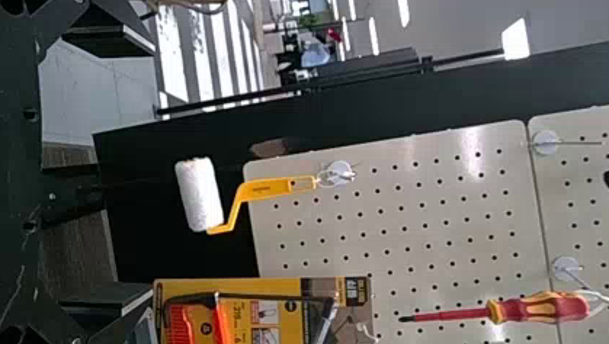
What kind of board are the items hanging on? A light-coloured pegboard
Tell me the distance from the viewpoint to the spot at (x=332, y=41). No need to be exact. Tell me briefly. Close to 610 centimetres.
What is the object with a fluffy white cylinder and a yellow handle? A paint roller
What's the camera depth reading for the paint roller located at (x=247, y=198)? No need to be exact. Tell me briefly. Around 38 centimetres.
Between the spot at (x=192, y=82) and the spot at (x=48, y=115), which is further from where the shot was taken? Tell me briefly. the spot at (x=192, y=82)
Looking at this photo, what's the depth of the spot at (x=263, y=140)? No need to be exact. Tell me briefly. It's about 50 centimetres away.
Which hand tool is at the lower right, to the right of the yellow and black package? A screwdriver
